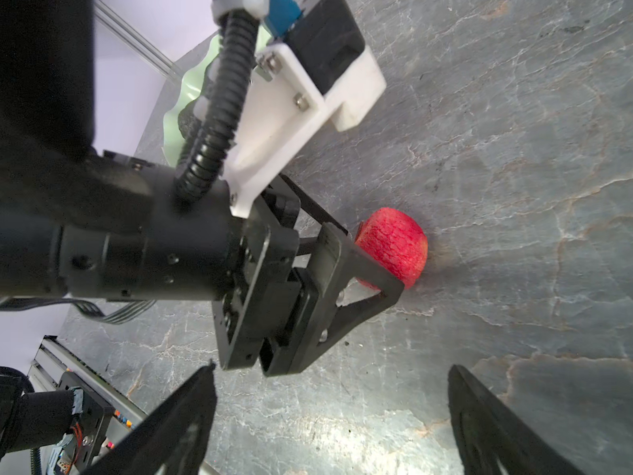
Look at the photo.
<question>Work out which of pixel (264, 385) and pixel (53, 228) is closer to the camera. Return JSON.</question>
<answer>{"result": "pixel (53, 228)"}</answer>
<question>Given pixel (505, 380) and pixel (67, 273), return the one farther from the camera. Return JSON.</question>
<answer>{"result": "pixel (505, 380)"}</answer>
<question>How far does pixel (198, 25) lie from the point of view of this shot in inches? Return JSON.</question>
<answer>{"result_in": 26.3}</answer>
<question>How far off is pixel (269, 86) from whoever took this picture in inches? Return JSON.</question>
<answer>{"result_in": 4.3}</answer>
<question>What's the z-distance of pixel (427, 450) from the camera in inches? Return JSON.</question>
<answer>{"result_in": 6.3}</answer>
